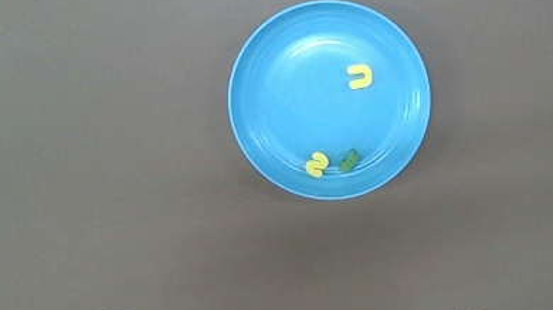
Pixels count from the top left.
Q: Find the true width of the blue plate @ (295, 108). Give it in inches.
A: 7.8 in
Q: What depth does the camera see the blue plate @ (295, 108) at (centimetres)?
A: 55.8 cm
